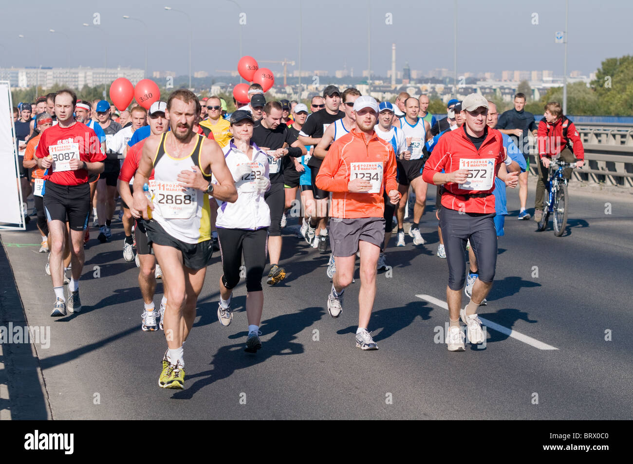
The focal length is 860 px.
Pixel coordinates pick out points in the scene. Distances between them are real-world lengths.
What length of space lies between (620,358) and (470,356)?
1210 millimetres

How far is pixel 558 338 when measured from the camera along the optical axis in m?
7.75

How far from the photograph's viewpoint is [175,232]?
241 inches

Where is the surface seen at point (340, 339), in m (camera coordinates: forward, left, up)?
(7.79, -0.21, -0.97)

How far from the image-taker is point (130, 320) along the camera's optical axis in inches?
337

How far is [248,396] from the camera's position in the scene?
6062 mm

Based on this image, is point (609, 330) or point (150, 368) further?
point (609, 330)

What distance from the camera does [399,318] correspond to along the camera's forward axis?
8633 mm

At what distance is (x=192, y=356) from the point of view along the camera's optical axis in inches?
283

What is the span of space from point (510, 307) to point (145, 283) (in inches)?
150

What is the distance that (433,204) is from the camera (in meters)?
19.4

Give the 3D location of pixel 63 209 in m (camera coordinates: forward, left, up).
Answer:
(8.87, 2.60, 0.23)

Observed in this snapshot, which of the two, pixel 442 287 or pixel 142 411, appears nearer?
pixel 142 411

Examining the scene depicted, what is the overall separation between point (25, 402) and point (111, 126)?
958 cm

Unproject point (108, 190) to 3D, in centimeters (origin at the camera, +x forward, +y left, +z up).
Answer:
(1395, 335, 68)

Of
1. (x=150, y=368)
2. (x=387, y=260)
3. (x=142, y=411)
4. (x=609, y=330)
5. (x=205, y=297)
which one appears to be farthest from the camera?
(x=387, y=260)

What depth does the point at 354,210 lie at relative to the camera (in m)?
7.62

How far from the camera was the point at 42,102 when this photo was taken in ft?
57.0

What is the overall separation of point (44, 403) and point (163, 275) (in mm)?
1177

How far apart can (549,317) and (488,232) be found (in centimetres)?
178

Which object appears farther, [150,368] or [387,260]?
[387,260]

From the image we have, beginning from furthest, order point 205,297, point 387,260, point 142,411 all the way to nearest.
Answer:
point 387,260, point 205,297, point 142,411
